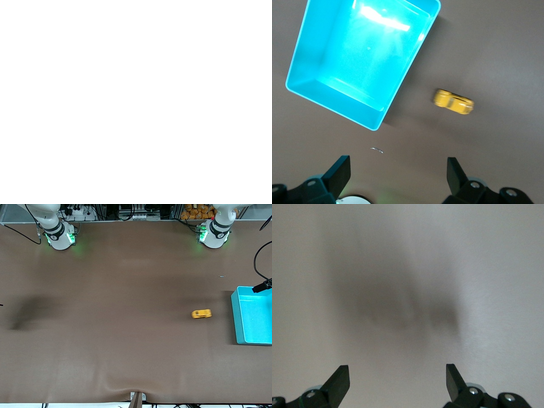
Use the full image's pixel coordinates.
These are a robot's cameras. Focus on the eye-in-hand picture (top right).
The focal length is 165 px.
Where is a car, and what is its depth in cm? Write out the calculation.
Position in the image: (453, 101)
Opposite edges: (434, 95), (472, 109)
Size in pixels = √((472 − 434)² + (109 − 95)²) = 40 px
Real size ≈ 11.2 cm
Depth = focal length × real size ÷ size in pixels = 165 × 11.2 ÷ 40 = 46.2 cm
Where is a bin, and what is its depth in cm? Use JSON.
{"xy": [369, 64], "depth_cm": 45.8}
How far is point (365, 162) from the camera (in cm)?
56.4
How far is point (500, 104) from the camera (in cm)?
48.0
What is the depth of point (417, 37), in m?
0.431
